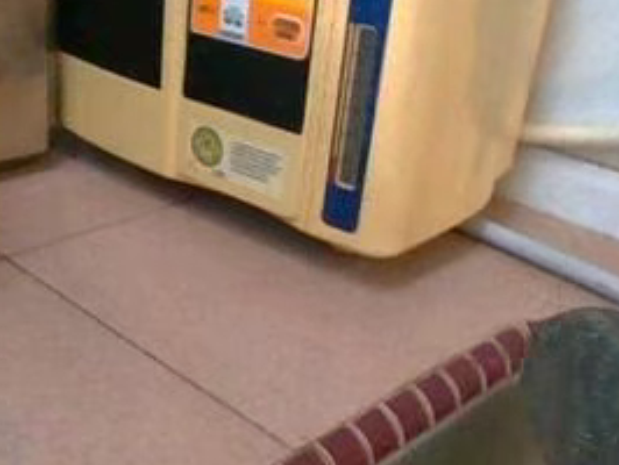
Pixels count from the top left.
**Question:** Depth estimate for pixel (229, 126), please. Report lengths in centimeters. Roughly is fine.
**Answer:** 43 cm

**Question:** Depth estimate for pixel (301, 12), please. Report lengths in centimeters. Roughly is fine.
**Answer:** 40 cm

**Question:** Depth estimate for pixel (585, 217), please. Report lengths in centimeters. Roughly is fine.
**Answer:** 52 cm

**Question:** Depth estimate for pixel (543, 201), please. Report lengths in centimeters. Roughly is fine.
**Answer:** 53 cm

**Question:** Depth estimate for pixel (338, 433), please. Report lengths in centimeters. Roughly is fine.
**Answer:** 34 cm

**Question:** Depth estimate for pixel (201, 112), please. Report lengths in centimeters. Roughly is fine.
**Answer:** 44 cm

